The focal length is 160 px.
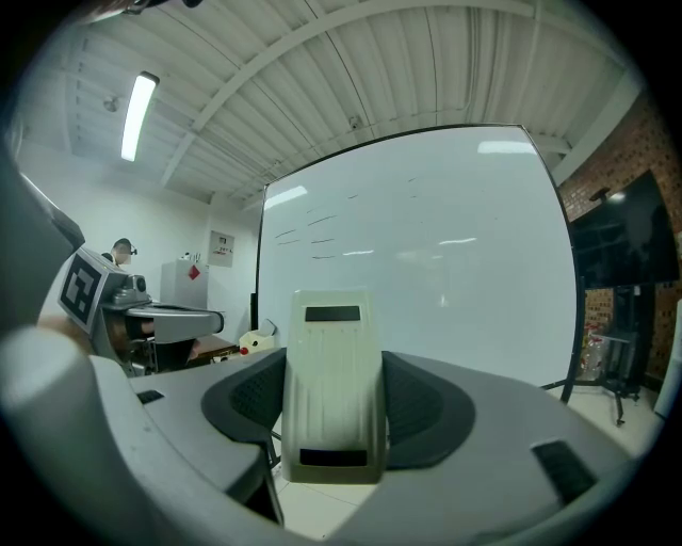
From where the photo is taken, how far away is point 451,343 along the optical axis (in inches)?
12.75

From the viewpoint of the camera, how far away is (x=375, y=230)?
0.430 meters

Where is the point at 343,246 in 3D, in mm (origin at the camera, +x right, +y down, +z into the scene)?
(5, -77, 466)

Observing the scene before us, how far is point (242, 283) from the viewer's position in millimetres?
2242

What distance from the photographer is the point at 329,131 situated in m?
1.294

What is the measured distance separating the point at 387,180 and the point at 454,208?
0.673 feet

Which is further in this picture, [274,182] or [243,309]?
[243,309]

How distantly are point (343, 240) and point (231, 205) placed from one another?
269.5 centimetres

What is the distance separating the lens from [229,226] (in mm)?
2160

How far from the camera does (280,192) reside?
0.615m

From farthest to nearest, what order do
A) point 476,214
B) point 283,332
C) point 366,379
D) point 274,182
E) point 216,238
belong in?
point 216,238, point 274,182, point 283,332, point 476,214, point 366,379

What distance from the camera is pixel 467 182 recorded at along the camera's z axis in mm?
331

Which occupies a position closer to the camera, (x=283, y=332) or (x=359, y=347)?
(x=359, y=347)

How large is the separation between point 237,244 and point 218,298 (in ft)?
2.815

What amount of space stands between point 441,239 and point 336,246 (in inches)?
11.42

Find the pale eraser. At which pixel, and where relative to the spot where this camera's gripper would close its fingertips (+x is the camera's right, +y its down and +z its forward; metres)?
(333, 385), offset (0.002, 0.006, -0.032)

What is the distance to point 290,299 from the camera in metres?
0.531

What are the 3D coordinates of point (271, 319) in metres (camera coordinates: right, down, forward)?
(-0.266, 0.173, 0.562)
